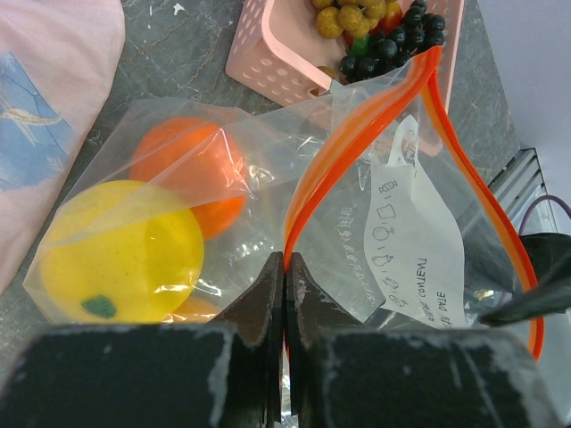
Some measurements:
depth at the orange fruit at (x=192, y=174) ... 0.236 meters.
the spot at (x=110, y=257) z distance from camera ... 0.179 meters.
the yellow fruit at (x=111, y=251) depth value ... 0.179 meters.
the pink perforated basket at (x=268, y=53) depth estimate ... 0.246 meters.
